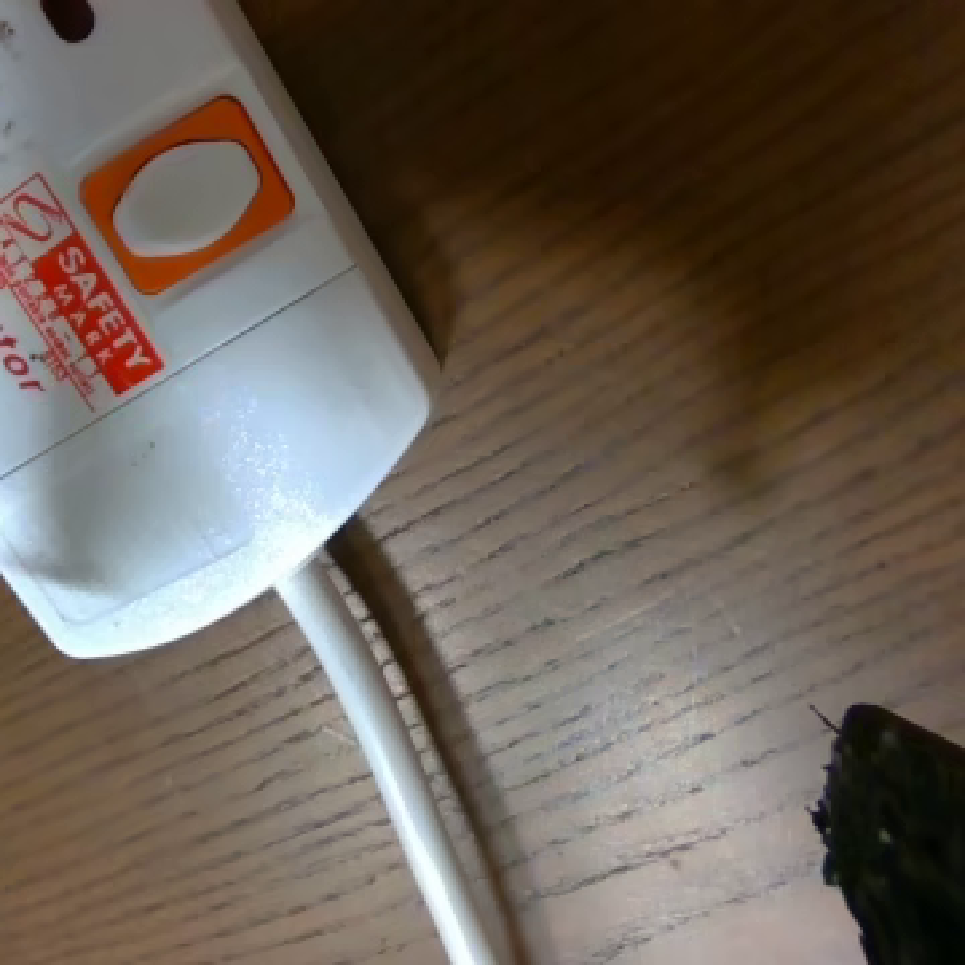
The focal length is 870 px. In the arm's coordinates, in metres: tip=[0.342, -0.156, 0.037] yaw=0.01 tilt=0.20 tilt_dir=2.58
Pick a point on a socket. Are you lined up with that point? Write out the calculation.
Socket: at (143, 457)
Going straight down, the gripper lands at: (412, 603)
Error right in the picture ≈ -0.032 m
Error up in the picture ≈ 0.031 m
Picture right, in the arm's axes = (cos(yaw), sin(yaw)) = (cos(0.01), sin(0.01)) = (1.000, 0.010)
Picture up, in the arm's axes = (-sin(yaw), cos(yaw)) = (-0.010, 1.000)
Move = error right × picture right + error up × picture up = -0.032 × (1.000, 0.010) + 0.031 × (-0.010, 1.000) = (-0.032, 0.031) m
New position = tip + move = (0.342, -0.156) + (-0.032, 0.031) = (0.310, -0.125) m
Distance to move = √((-0.032)² + 0.031²) = 0.045 m
Lined up (within 0.02 m)? 0.045 ≥ 0.02, so no
